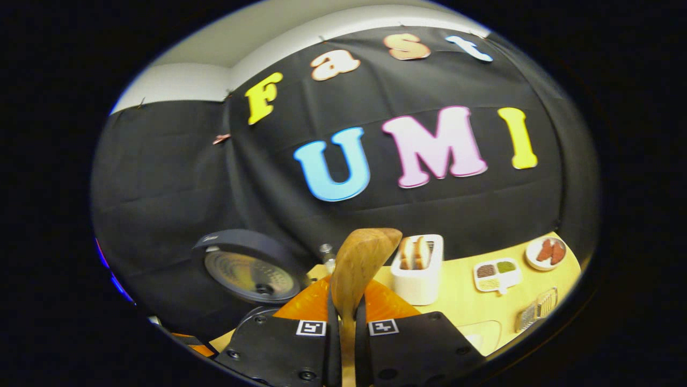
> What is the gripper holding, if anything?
A wooden utensil
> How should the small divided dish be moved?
Keep it level to avoid spilling
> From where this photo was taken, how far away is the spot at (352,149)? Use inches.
25
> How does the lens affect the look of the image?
Fisheye distortion with dark edges
